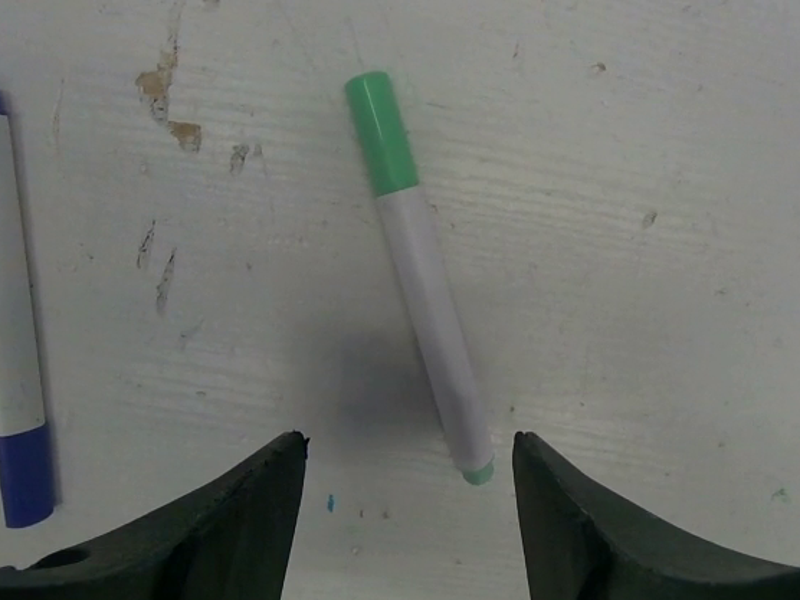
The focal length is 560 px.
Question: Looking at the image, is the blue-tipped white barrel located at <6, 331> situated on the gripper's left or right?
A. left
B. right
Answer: A. left

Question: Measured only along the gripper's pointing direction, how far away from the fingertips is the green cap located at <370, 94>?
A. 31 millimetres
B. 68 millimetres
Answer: B. 68 millimetres

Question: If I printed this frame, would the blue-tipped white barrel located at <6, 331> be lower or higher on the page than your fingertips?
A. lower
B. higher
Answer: B. higher

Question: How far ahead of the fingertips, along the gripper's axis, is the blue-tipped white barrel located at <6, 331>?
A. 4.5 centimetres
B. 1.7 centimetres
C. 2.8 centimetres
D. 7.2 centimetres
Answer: C. 2.8 centimetres

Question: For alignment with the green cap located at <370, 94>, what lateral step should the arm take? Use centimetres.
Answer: 1.0 centimetres to the left

